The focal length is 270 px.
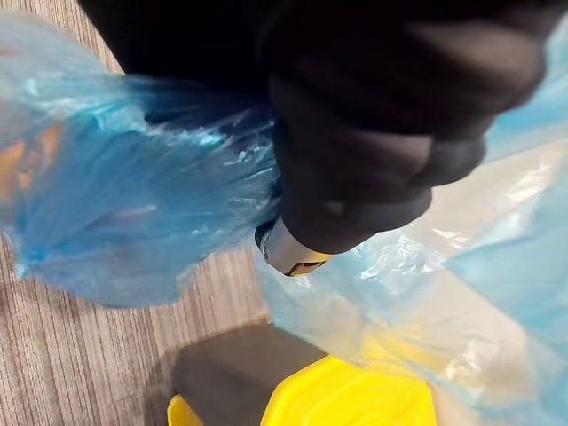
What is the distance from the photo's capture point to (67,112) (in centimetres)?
8.6

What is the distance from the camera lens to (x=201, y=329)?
0.61m

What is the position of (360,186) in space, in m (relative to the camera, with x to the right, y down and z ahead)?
(0.017, -0.008, 0.066)

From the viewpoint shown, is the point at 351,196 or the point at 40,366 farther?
the point at 40,366

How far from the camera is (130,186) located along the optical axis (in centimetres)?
9.6

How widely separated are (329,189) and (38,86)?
0.11 m

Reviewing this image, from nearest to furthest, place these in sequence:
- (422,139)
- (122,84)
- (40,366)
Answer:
(422,139), (122,84), (40,366)

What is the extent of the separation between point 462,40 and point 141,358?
0.65 meters

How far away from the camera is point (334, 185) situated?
6.9 cm

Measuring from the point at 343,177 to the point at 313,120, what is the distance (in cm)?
1.5

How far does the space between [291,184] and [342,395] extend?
0.29 meters

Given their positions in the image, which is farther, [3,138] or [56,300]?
[56,300]

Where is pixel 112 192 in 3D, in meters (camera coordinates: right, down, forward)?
(-0.065, -0.010, 0.098)

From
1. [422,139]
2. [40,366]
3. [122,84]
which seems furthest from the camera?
[40,366]

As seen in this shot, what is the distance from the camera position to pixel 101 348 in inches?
19.25

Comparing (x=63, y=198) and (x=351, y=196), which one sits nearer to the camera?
(x=351, y=196)

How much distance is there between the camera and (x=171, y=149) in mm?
88

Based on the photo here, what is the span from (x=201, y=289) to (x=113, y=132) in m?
0.59

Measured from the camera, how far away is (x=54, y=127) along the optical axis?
0.297 feet

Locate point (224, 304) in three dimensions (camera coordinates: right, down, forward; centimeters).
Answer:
(-16.1, 20.4, 65.0)

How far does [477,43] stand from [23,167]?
0.15 m

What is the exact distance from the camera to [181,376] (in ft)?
1.86

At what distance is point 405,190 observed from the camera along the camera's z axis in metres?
0.07
